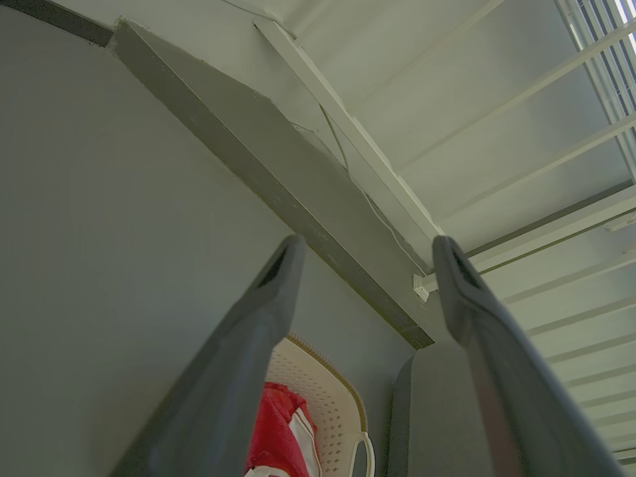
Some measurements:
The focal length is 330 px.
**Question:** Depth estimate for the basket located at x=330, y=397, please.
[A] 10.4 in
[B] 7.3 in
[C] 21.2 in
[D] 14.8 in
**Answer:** C

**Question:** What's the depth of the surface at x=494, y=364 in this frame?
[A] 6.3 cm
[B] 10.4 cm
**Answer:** A

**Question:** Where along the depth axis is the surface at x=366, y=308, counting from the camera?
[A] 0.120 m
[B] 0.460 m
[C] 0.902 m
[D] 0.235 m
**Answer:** C

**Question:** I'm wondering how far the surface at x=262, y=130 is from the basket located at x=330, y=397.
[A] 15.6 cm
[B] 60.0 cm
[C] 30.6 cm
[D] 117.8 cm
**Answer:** B

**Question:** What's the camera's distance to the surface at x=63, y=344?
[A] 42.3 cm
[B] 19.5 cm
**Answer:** A

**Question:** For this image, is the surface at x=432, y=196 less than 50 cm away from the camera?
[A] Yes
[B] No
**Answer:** B

